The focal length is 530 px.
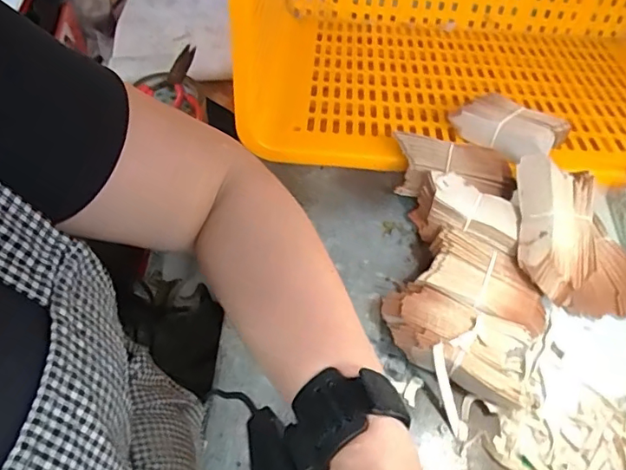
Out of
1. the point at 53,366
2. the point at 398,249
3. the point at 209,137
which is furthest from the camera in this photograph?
the point at 398,249

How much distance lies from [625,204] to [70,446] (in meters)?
0.581

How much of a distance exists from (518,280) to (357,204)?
0.188 meters

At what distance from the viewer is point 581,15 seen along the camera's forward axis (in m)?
0.841

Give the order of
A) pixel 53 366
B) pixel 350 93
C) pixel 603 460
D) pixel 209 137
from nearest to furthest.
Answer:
pixel 53 366
pixel 209 137
pixel 603 460
pixel 350 93

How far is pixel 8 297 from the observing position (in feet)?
0.658

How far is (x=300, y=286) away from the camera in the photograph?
11.33 inches

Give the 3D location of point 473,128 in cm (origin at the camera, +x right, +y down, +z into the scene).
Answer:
(18.6, -12.3, 61.5)

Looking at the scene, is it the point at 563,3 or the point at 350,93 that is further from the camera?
the point at 563,3

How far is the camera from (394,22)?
861mm

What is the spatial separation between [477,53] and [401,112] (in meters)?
0.214

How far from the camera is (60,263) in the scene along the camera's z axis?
0.225 m

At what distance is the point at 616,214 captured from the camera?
0.600 metres

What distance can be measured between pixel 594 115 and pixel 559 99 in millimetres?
51

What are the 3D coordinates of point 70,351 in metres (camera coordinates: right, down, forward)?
(-0.096, 0.046, 0.210)

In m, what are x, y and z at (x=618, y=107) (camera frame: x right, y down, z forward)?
(0.406, -0.169, 0.707)

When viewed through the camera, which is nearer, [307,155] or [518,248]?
[518,248]

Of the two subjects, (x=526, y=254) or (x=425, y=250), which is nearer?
(x=526, y=254)

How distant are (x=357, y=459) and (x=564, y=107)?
624 mm

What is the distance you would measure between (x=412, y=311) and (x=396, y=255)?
3.77 inches

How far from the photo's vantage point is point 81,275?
0.774ft

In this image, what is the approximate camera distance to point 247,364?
48.4 centimetres

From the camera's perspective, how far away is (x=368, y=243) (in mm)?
567
